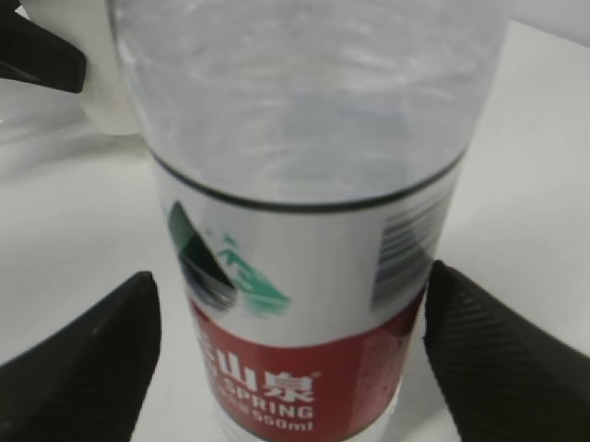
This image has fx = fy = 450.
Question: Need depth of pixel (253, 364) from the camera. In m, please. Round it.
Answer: 0.10 metres

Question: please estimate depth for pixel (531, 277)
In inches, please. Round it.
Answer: 8 inches

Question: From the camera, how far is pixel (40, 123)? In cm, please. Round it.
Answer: 32 centimetres

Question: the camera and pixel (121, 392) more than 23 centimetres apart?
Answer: no

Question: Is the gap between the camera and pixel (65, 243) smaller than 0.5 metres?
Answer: yes

